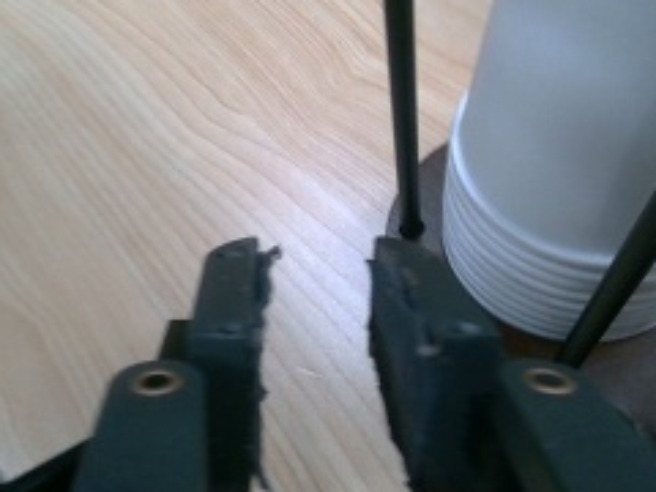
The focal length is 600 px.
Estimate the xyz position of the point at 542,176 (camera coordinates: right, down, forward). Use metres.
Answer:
(0.046, -0.015, 0.133)

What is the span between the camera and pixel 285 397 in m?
0.190

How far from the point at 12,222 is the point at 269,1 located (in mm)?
163

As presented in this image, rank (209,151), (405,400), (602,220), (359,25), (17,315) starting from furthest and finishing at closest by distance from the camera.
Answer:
(359,25), (209,151), (17,315), (602,220), (405,400)

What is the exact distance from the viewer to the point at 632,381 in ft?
0.559

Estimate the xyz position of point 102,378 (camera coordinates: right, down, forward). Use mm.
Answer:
(-79, 46, 200)

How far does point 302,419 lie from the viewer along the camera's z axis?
0.186 meters

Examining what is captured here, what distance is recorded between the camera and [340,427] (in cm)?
18.3

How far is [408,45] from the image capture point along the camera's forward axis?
0.444ft

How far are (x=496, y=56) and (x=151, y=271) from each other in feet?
0.477

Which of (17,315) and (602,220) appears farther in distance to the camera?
(17,315)

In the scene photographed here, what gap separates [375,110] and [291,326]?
0.333 feet

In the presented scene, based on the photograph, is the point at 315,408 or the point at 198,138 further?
the point at 198,138

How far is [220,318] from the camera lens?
0.078 meters

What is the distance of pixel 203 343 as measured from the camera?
0.244ft

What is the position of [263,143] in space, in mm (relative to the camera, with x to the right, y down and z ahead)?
(-27, -43, 248)

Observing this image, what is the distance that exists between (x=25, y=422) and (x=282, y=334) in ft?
0.308

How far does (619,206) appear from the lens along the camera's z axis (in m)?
0.127

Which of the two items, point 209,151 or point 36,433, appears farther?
point 209,151

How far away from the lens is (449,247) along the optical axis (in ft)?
0.617

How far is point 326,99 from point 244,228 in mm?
71

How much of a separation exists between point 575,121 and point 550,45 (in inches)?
0.61

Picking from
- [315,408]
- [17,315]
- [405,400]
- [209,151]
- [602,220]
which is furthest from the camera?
[209,151]
